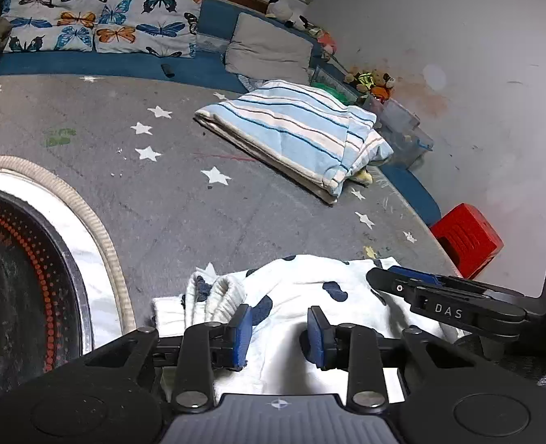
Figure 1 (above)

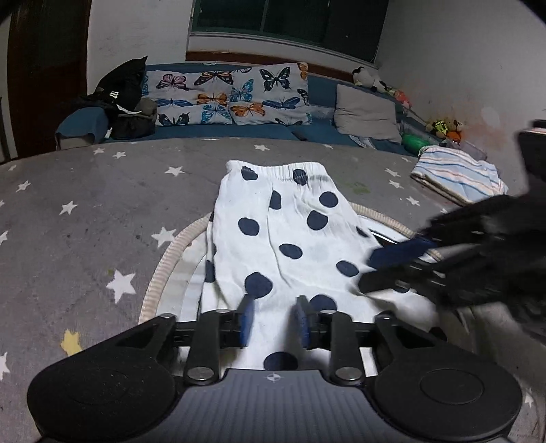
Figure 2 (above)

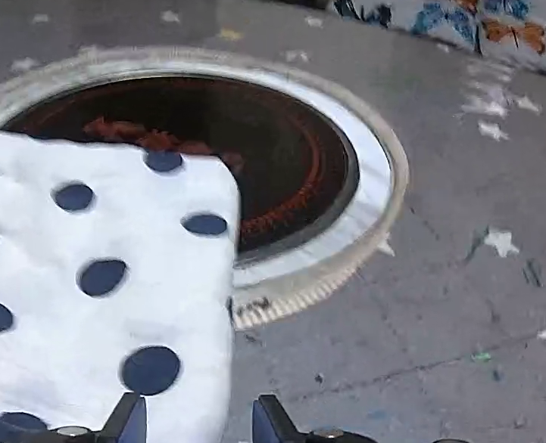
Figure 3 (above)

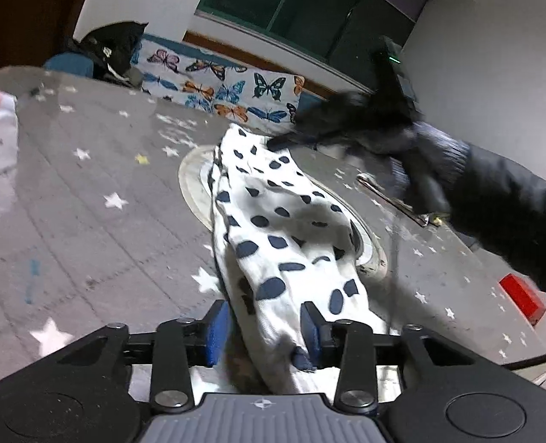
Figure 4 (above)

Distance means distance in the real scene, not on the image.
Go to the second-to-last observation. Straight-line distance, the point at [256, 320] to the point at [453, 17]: 1.7 m.
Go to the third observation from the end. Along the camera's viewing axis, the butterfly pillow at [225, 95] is 1.5 m out.
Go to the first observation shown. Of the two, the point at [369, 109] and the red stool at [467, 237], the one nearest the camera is the red stool at [467, 237].
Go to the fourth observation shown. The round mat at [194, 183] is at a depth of 0.4 m.
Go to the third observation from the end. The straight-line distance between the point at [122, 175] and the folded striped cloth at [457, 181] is 0.6 m.
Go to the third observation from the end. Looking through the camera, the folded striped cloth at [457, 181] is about 0.4 m away.
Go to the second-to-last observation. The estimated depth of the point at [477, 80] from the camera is 0.5 m.
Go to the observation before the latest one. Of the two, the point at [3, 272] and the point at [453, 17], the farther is the point at [453, 17].
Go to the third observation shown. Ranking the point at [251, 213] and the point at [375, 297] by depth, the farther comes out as the point at [251, 213].
